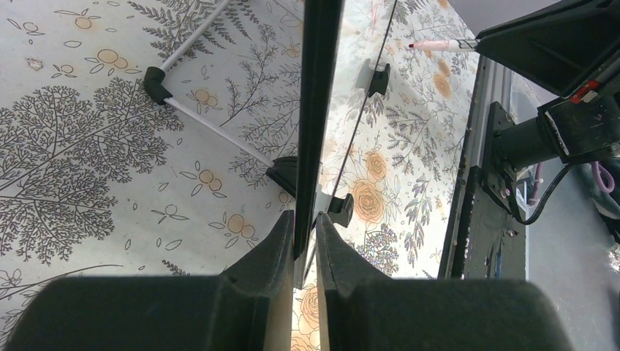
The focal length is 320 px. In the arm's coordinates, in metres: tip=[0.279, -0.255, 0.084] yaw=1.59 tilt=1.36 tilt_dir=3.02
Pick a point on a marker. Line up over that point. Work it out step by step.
Marker: at (457, 45)
Going straight down, the gripper lands at: (245, 248)
Error right in the image ~ 0.135 m
Error up in the image ~ 0.173 m
Image right, in the arm's axes = (cos(yaw), sin(yaw)) = (cos(1.59), sin(1.59)) = (-0.019, 1.000)
Image up, in the arm's axes = (-sin(yaw), cos(yaw)) = (-1.000, -0.019)
Move = error right * image right + error up * image up = 0.135 * (-0.019, 1.000) + 0.173 * (-1.000, -0.019) = (-0.176, 0.132) m
Goal = tip + move = (0.279, -0.255) + (-0.176, 0.132) = (0.103, -0.123) m
Distance to move = sqrt((-0.176)**2 + 0.132**2) = 0.220 m
Lined up before the move (within 0.02 m)? 0.220 >= 0.02, so no
